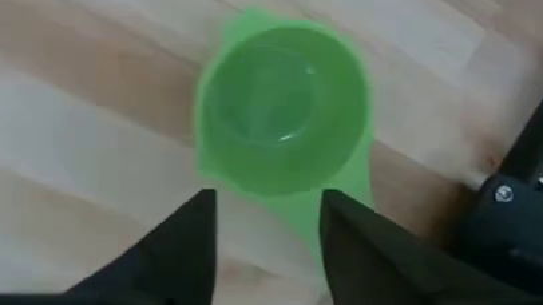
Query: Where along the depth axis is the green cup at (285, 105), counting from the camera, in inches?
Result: approximately 8.3 in
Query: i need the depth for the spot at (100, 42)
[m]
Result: approximately 0.178 m
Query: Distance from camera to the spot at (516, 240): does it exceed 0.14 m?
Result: yep
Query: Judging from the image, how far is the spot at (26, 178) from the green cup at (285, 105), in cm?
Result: approximately 12.5 cm
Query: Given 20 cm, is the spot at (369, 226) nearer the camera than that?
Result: yep
